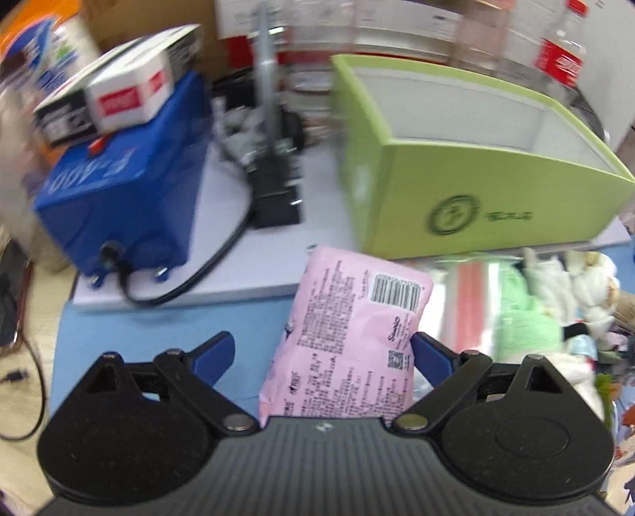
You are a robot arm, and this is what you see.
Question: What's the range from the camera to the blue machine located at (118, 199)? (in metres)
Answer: 0.129

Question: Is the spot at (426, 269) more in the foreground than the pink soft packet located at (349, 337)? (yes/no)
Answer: no

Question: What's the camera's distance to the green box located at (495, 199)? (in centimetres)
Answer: 15.5

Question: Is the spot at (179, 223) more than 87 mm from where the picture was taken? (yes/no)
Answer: yes

